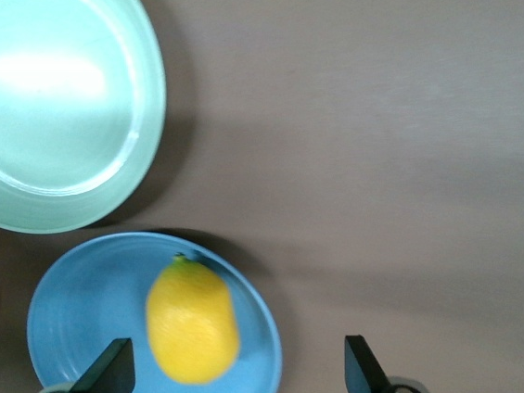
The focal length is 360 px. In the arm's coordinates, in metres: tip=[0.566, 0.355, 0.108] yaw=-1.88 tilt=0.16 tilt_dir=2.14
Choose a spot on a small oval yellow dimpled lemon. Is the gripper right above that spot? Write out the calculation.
Small oval yellow dimpled lemon: pixel (194, 341)
Where the gripper would land: (262, 254)
Error right in the picture ≈ -0.039 m
Error up in the picture ≈ -0.039 m
Picture right, in the arm's axes = (cos(yaw), sin(yaw)) = (cos(-1.88), sin(-1.88)) = (-0.304, -0.953)
Picture up, in the arm's axes = (-sin(yaw), cos(yaw)) = (0.953, -0.304)
Move = error right × picture right + error up × picture up = -0.039 × (-0.304, -0.953) + (-0.039) × (0.953, -0.304) = (-0.025, 0.049) m
Goal = tip + move = (0.566, 0.355) + (-0.025, 0.049) = (0.541, 0.404) m
Distance to move = √((-0.025)² + 0.049²) = 0.055 m
Lined up (within 0.02 m)? 0.055 ≥ 0.02, so no
